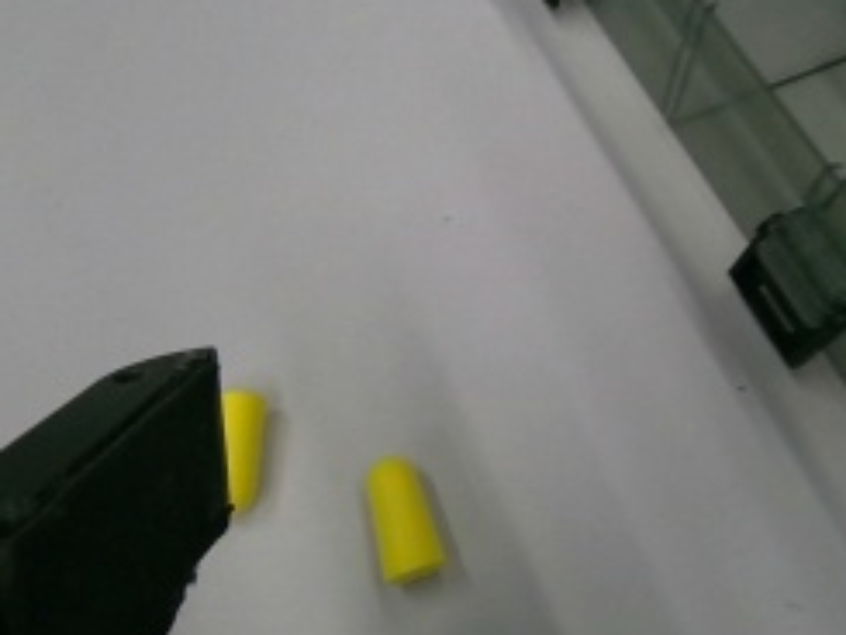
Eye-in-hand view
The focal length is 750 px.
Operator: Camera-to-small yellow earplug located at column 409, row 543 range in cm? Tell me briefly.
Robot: Close to 14.4 cm.
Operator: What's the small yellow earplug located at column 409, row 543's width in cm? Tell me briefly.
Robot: It's about 1.1 cm across.
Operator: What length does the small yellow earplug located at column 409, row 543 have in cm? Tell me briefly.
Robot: 2.5 cm or so.
